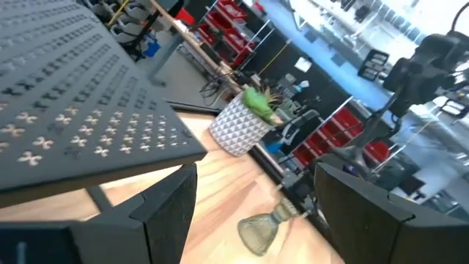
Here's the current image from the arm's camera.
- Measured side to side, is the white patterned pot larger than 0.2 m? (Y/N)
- N
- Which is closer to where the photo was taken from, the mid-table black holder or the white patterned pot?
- The mid-table black holder
